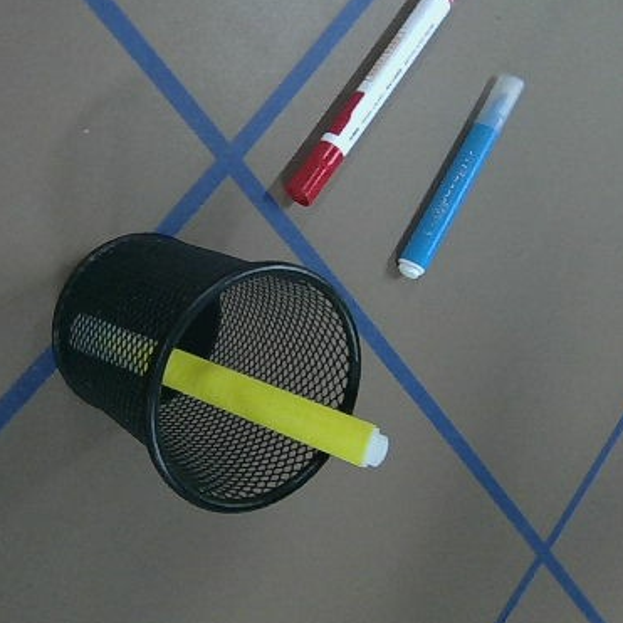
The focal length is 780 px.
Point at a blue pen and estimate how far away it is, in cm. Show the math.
Position in the image: (460, 177)
Opposite edges: (406, 276), (514, 75)
Apparent size = √((514 − 406)² + (276 − 75)²) = 228 px
Real size ≈ 13.6 cm
Depth = focal length × real size ÷ apparent size = 780 × 13.6 ÷ 228 = 46.5 cm
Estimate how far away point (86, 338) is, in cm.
30.1
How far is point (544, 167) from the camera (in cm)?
49.1
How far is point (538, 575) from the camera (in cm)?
55.3
